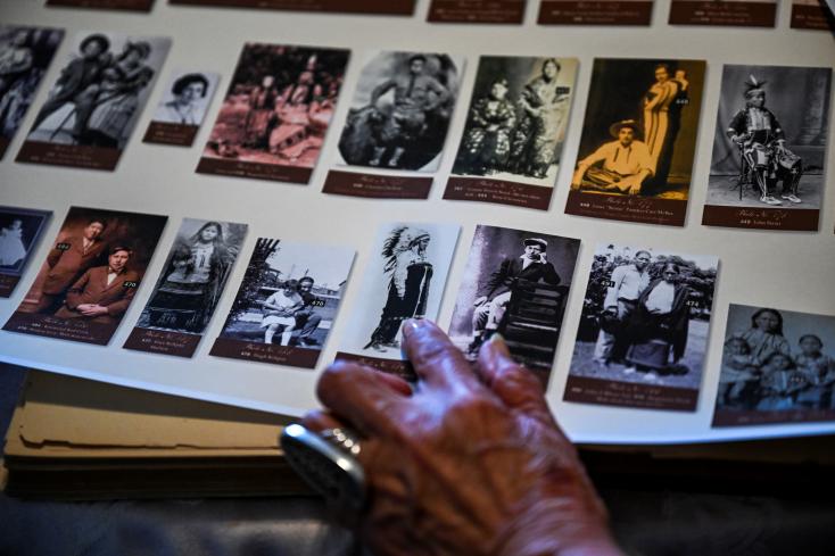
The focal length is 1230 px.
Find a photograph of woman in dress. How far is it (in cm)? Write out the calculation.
Pixel: (517, 119)
Edge pixels: (492, 176), (544, 58)
Size in pixels = √((544 − 492)² + (176 − 58)²) = 129 px
Real size ≈ 5.4 cm
Distance = focal length × real size / size in pixels = 1230 × 5.4 / 129 = 51.5 cm
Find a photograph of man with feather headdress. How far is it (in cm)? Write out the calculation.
Pixel: (399, 287)
Edge pixels: (356, 358), (435, 223)
Size in pixels = √((435 − 356)² + (358 − 223)²) = 156 px
Real size ≈ 6.1 cm
Distance = focal length × real size / size in pixels = 1230 × 6.1 / 156 = 48.1 cm
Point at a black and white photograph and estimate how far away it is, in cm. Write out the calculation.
Pixel: (643, 329)
Edge pixels: (618, 405), (668, 250)
Size in pixels = √((668 − 618)² + (405 − 250)²) = 163 px
Real size ≈ 6.0 cm
Distance = focal length × real size / size in pixels = 1230 × 6.0 / 163 = 45.3 cm
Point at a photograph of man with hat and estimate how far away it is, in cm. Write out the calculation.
Pixel: (506, 285)
Edge pixels: (470, 350), (546, 241)
Size in pixels = √((546 − 470)² + (350 − 241)²) = 133 px
Real size ≈ 5.1 cm
Distance = focal length × real size / size in pixels = 1230 × 5.1 / 133 = 47.2 cm
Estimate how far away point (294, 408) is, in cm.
45.2
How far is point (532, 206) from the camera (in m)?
0.491
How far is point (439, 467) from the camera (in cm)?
38.7
